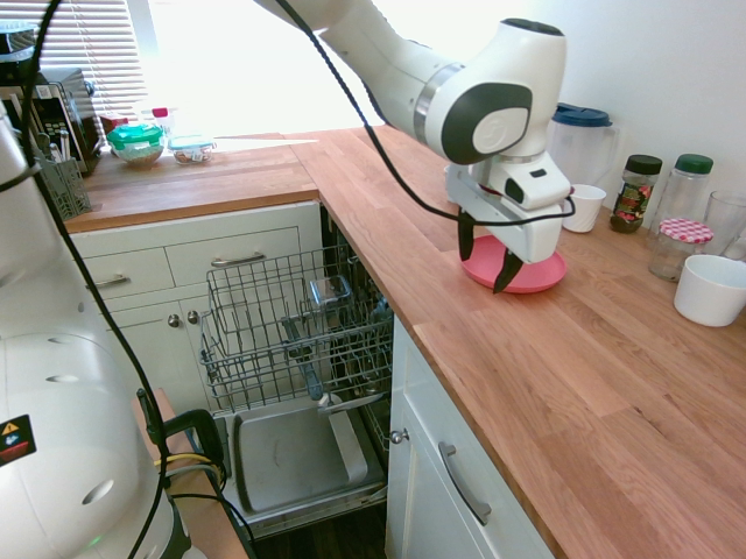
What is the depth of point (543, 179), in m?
0.52
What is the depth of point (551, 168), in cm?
53.7
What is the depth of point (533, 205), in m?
0.52
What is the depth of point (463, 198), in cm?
65.7
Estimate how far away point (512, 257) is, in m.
0.60
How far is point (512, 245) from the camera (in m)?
0.58
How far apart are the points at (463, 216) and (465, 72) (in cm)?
26.7
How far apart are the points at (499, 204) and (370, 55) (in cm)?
24.6
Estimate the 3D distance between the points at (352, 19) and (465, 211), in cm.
32.6
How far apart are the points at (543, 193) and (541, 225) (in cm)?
3.8
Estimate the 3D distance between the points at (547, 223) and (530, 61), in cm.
17.9
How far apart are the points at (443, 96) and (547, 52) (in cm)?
11.6
